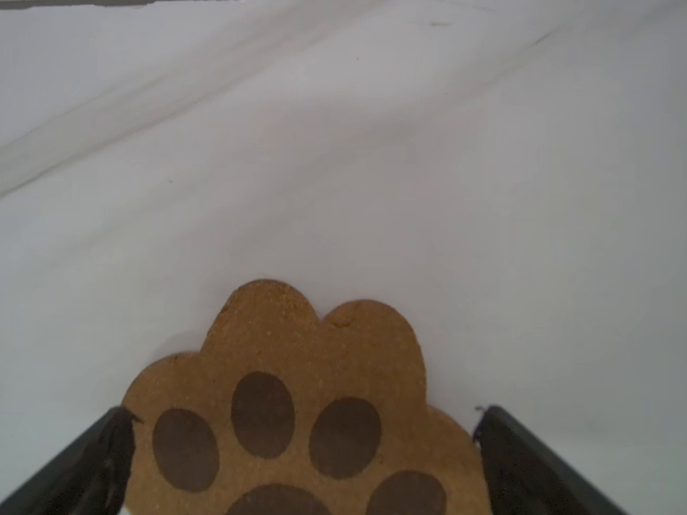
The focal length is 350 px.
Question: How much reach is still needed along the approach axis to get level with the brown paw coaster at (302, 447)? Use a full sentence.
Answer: Along where the gripper points, the separation between its tips and the brown paw coaster at (302, 447) is 0.8 cm.

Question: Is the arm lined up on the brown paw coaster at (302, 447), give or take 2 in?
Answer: yes

